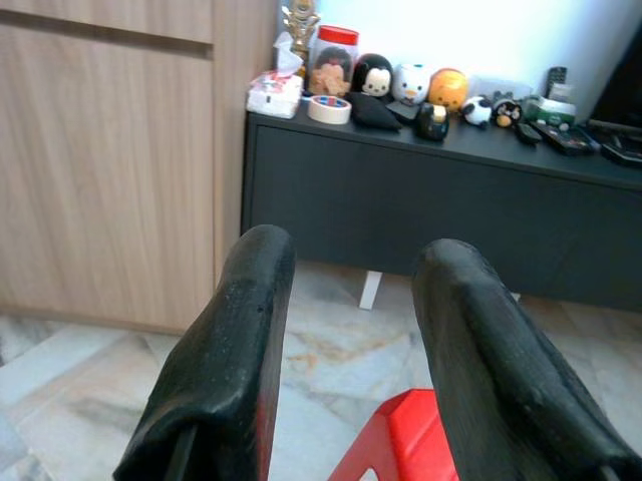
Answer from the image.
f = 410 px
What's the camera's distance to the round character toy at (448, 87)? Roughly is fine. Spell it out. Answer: One hundred seven centimetres
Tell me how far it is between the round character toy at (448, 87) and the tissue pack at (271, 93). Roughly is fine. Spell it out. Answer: Fifty-two centimetres
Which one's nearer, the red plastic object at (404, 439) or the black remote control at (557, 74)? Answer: The red plastic object
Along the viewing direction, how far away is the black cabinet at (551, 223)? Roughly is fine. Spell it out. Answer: Ninety-three centimetres
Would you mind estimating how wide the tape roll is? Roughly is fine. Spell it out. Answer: Nine centimetres
